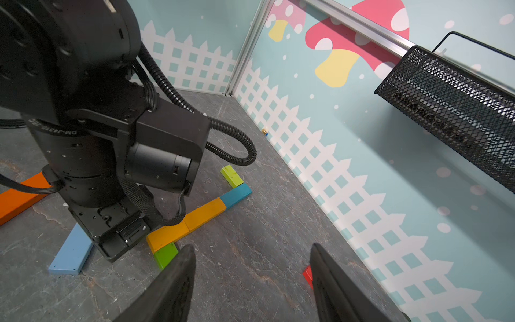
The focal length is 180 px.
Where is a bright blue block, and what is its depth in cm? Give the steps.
Pixel: (67, 264)
Opposite edges: (61, 247), (84, 261)
Size in pixels = √((84 - 61)² + (261 - 247)²) = 27 px
Physical size ≈ 3.4 cm
Depth = focal length × physical size / size in pixels = 180 × 3.4 / 27 = 22.7 cm
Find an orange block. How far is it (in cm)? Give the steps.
Pixel: (213, 208)
Opposite edges: (186, 224), (222, 201)
Size in pixels = √((222 - 186)² + (224 - 201)²) = 43 px
Physical size ≈ 8.6 cm
Depth = focal length × physical size / size in pixels = 180 × 8.6 / 43 = 36.0 cm
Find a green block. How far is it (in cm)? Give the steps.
Pixel: (228, 171)
Opposite edges: (224, 167), (238, 185)
Size in pixels = √((238 - 224)² + (185 - 167)²) = 23 px
Physical size ≈ 5.9 cm
Depth = focal length × physical size / size in pixels = 180 × 5.9 / 23 = 46.2 cm
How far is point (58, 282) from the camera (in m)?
0.22
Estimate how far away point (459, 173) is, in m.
0.40
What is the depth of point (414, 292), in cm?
47.9
